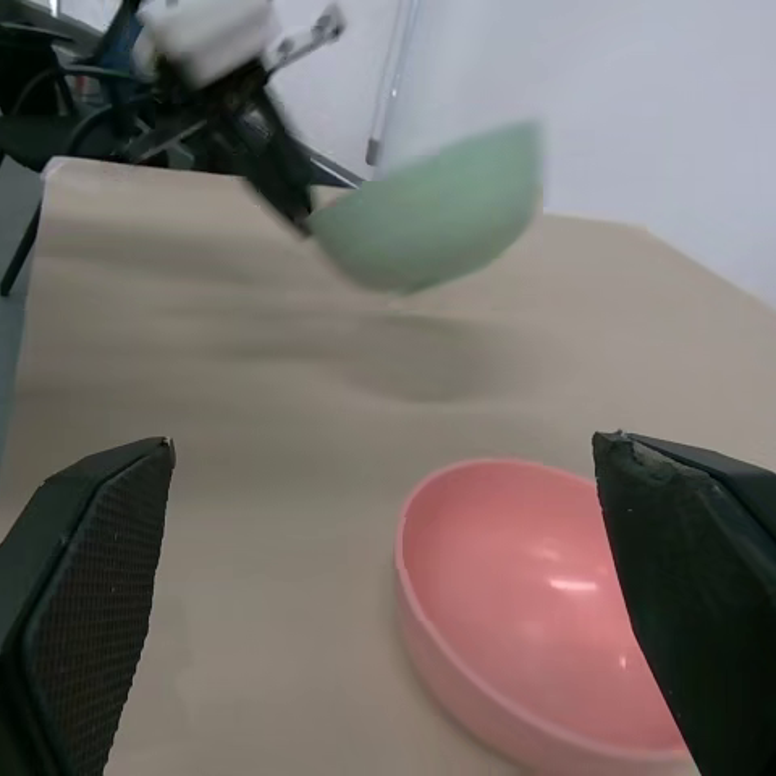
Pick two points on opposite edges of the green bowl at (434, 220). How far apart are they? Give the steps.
Real span ≈ 12.1 cm
Edges: (335, 263), (540, 175)
Span in pixels = sqrt((540 - 335)^2 + (263 - 175)^2) = 223 px
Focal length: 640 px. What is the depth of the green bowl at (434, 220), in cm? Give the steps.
Distance = focal length * real span / span in pixels = 640 * 12.1 / 223 = 34.7 cm
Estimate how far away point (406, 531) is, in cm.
25.3
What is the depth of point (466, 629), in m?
0.262
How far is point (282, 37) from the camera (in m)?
0.314
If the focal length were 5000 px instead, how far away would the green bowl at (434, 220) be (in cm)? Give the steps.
Distance = focal length * real span / span in pixels = 5000 * 12.1 / 223 = 271.3 cm
